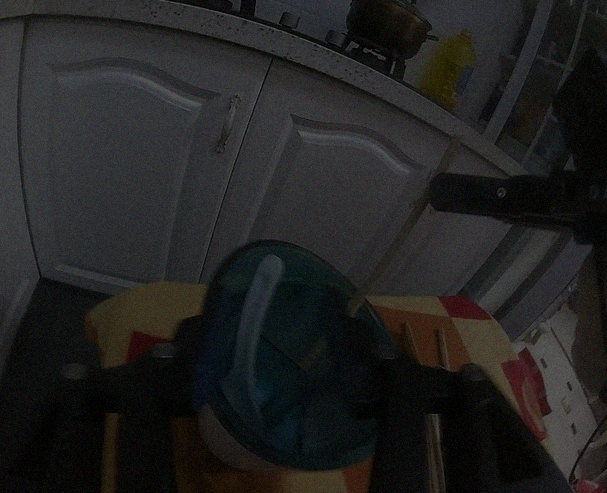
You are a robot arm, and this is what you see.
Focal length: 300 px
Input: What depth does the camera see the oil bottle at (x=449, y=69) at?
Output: 34.8 in
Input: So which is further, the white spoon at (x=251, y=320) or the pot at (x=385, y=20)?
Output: The pot
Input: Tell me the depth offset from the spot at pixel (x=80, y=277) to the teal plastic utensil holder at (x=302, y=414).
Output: -18.7 in
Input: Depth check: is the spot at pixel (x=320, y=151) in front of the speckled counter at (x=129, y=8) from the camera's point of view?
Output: No
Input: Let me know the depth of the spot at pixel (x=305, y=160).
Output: 21.8 in
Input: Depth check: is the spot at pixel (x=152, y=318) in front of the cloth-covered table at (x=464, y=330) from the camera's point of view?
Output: Yes
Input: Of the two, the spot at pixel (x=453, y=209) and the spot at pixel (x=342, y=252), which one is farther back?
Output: The spot at pixel (x=342, y=252)
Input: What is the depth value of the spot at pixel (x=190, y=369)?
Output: 2.9 in
